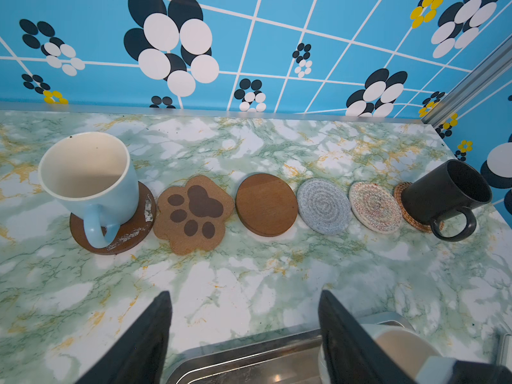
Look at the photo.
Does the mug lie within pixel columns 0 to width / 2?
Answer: yes
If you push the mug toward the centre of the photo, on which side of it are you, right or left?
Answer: left
